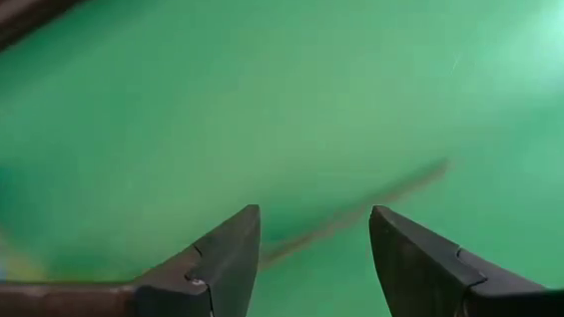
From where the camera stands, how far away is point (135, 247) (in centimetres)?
18.5

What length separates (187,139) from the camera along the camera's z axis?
0.196 m

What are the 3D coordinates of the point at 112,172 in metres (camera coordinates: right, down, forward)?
(-0.100, 0.009, 0.191)

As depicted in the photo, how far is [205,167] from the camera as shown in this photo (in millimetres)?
194

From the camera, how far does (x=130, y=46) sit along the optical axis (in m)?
0.203

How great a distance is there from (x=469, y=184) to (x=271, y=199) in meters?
0.124

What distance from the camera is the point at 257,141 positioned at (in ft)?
0.648

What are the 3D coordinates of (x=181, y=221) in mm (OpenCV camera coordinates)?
(-59, 37, 188)

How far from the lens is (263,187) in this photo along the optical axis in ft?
0.634

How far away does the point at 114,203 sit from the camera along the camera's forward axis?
0.618 ft

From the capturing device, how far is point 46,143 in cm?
19.1

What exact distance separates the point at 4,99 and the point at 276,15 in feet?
0.565

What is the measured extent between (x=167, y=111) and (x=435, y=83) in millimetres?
171

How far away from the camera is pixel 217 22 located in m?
0.208

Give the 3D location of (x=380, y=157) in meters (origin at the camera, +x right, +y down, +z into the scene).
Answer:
(0.061, -0.001, 0.199)

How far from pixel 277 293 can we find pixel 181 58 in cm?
15.4

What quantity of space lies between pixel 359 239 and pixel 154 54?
17.0 cm

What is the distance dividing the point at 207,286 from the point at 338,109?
0.536 ft

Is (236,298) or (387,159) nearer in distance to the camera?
(236,298)

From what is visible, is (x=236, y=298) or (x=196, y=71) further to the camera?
(x=196, y=71)
